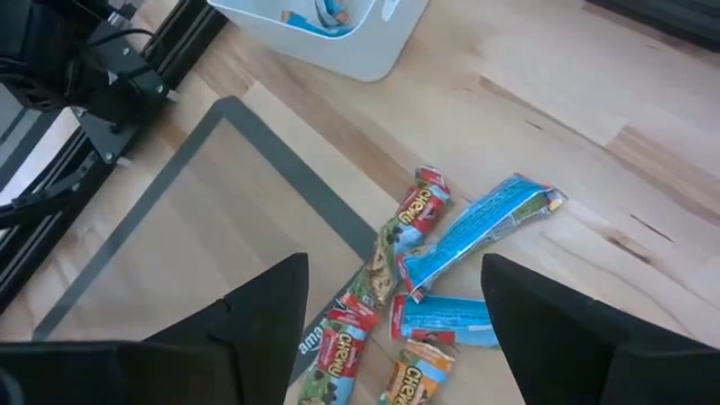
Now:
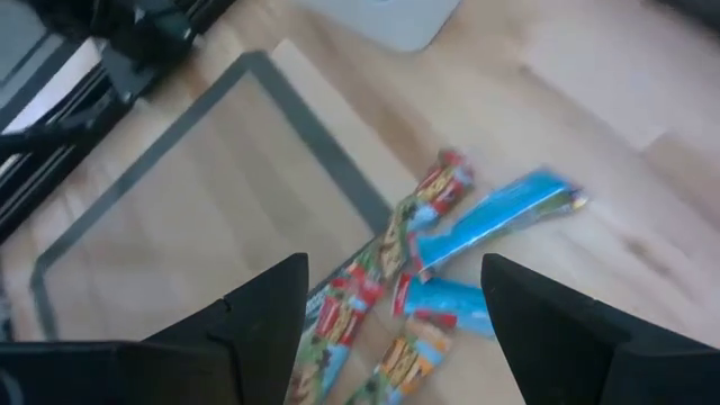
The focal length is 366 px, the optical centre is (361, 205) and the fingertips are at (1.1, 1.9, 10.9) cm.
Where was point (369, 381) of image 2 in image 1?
out of view
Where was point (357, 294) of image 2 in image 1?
[353, 323]
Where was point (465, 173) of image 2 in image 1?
[442, 190]
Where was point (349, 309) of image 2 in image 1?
[348, 340]
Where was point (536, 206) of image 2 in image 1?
[515, 211]
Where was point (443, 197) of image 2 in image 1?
[425, 216]
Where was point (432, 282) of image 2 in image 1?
[426, 301]
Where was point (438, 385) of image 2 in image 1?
[445, 402]
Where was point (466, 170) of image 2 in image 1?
[442, 186]
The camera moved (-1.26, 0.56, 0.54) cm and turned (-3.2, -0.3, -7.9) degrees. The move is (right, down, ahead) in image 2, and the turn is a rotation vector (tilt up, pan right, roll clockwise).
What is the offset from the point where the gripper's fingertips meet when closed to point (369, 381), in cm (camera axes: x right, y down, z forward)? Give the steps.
Match in image 1: out of view, so can't triangulate
Depth ≈ 28.8 cm
Right of the camera ≈ 0.6 cm
Down from the camera ≈ 14.0 cm
From the fingertips = (right, down, depth) − fingertips = (0.6, 14.0, 28.8) − (1.1, 1.9, 10.9) = (-0.5, 12.1, 17.9) cm
Between the fingers? no
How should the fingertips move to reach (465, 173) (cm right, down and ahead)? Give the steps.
Match in image 1: (442, 190)
Lens distortion: small
Corrected for the turn = (442, 190) rotated by (3.2, 0.3, 7.9) degrees = (447, 181)
Shift in x = 447 − 465 = -18 px
Pixels from centre = 447 − 361 = 86 px
Depth = (focal length × move right − pixels from centre × move ahead) / shift = (366 × (-1.26) − 86 × 0.54) / (-18) = (-461.16 − 46.44) / (-18) = -507.6 / (-18) = 28.2 cm
Right of the camera = (x − centre x) × depth / focal length = (465 − 361) × 28.2 / 366 = 8.0 cm
Down from the camera = (y − centre y) × depth / focal length = (173 − 205) × 28.2 / 366 = -2.5 cm
From the fingertips = (right, down, depth) − fingertips = (8.0, -2.5, 28.2) − (1.1, 1.9, 10.9) = (6.9, -4.4, 17.3) cm
Between the fingers? no
